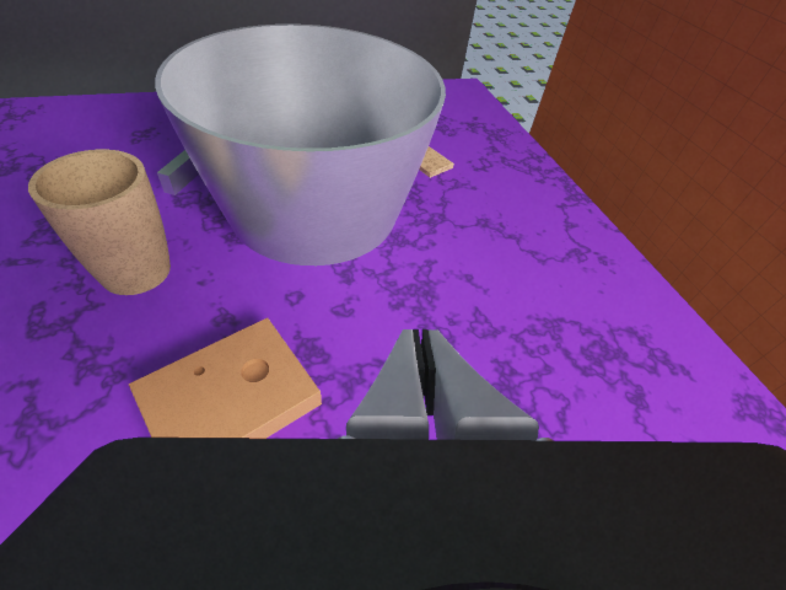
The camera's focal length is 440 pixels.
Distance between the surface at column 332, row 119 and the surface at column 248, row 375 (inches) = 11.0
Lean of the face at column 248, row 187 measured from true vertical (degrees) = 11
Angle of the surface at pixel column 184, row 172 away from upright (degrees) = 1
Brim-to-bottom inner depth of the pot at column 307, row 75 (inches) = 4.6
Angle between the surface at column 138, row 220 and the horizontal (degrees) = 88
